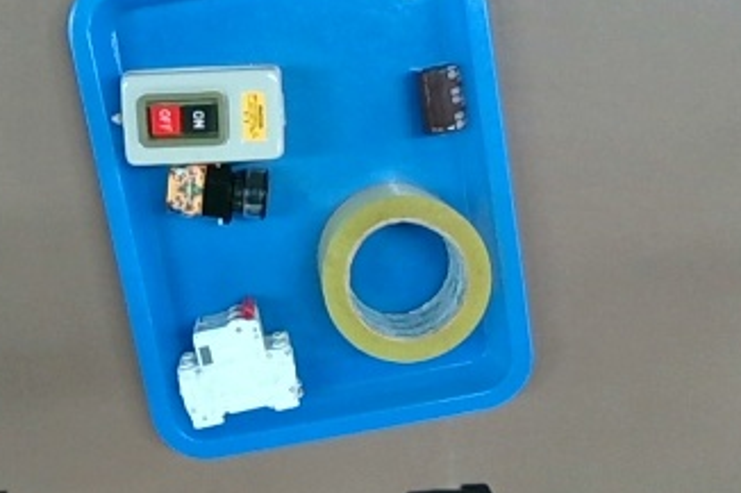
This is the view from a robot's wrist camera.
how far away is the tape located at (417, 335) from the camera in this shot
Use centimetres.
The depth is 58.7 centimetres.
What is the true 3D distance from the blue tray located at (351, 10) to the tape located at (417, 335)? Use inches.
The distance is about 8.7 inches.
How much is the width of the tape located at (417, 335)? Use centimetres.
I'd put it at 11.9 centimetres.
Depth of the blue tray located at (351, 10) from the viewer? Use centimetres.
The depth is 58.3 centimetres.
